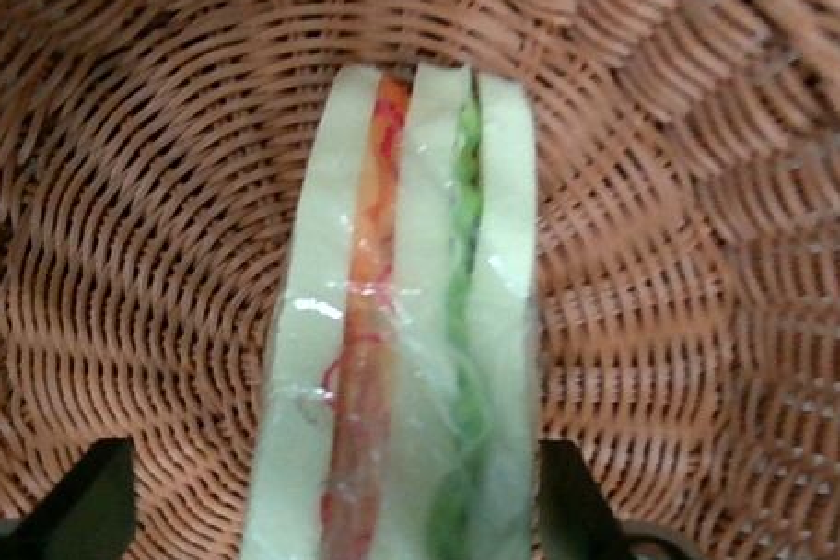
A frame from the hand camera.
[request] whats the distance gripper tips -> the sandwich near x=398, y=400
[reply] Looks like 44 mm.
